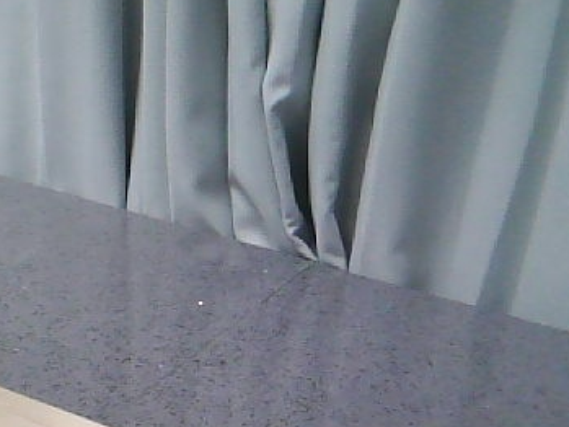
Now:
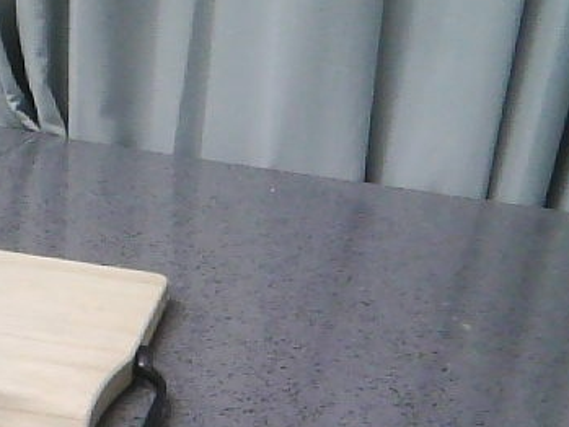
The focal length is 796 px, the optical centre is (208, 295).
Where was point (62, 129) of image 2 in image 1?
[343, 261]
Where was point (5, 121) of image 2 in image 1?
[279, 245]
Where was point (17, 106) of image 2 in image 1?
[294, 232]
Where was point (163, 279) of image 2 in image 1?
out of view
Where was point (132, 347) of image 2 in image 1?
out of view
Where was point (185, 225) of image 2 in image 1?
out of view
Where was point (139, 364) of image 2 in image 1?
out of view
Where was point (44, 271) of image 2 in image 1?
out of view
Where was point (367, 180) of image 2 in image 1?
out of view
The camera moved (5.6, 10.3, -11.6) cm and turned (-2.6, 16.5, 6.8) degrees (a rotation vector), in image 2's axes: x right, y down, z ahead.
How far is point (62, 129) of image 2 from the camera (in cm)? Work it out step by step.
In image 1: (343, 261)
Lens distortion: small
Without the rotation = (343, 261) rotated by (2.6, -16.5, -6.8) degrees = (105, 223)
Disparity in y = 223 - 129 = 94 px
Pixels from centre = 223 - 295 = -72 px
Depth = (focal length * move down - pixels from centre * move ahead) / disparity = (796 * 10.3 - (-72) * (-11.6)) / 94 = (8198.8 - 835.2) / 94 = 7363.6 / 94 = 78.3 cm
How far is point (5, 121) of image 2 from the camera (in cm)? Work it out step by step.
In image 1: (279, 245)
Lens distortion: small
Without the rotation = (279, 245) rotated by (2.6, -16.5, -6.8) degrees = (39, 213)
Disparity in y = 213 - 121 = 92 px
Pixels from centre = 213 - 295 = -82 px
Depth = (focal length * move down - pixels from centre * move ahead) / disparity = (796 * 10.3 - (-82) * (-11.6)) / 92 = (8198.8 - 951.2) / 92 = 7247.6 / 92 = 78.8 cm
